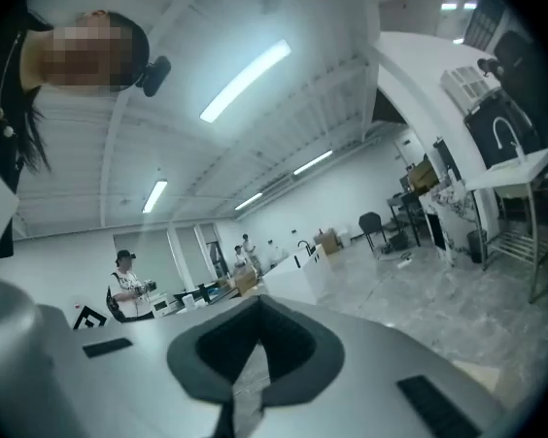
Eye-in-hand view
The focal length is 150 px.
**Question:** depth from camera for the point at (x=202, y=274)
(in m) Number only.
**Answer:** 4.00

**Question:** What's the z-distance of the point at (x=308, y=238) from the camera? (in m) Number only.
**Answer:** 4.88

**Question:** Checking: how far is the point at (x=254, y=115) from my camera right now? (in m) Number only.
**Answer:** 1.99

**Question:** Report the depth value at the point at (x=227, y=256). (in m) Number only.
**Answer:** 4.88

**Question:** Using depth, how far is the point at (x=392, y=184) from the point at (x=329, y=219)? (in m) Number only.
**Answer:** 2.19

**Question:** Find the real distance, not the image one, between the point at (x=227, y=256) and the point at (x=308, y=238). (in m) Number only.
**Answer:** 2.86

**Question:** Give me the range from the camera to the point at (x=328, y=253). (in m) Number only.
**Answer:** 4.13

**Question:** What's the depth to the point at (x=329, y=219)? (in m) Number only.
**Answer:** 4.58

